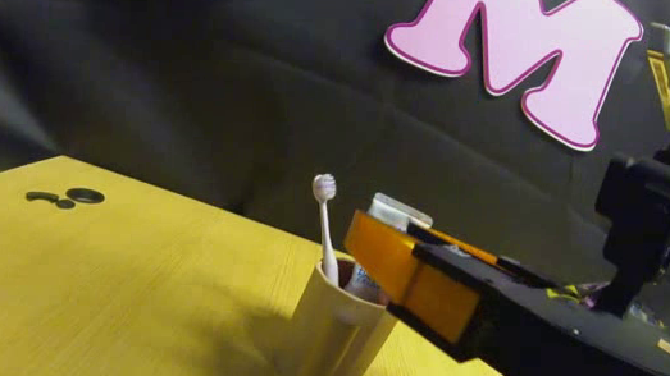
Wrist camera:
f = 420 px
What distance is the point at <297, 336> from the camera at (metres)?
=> 0.284
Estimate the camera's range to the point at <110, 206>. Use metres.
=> 0.473
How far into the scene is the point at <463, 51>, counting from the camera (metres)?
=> 0.504
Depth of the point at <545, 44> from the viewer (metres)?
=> 0.500
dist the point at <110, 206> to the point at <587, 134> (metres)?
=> 0.690
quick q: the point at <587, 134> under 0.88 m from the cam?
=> Yes.
